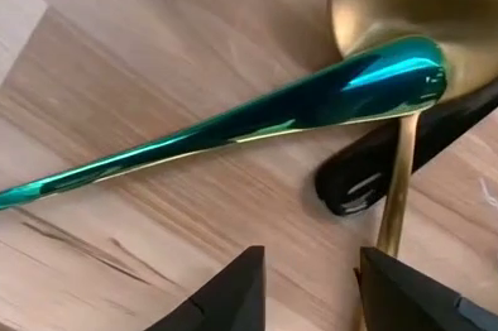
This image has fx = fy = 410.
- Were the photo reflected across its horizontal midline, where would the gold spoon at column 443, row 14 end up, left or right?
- right
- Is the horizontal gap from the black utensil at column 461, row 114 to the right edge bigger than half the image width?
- no
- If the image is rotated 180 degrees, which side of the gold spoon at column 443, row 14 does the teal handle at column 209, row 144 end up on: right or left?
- right
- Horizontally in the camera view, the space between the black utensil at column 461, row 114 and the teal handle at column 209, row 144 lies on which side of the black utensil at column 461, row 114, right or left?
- left
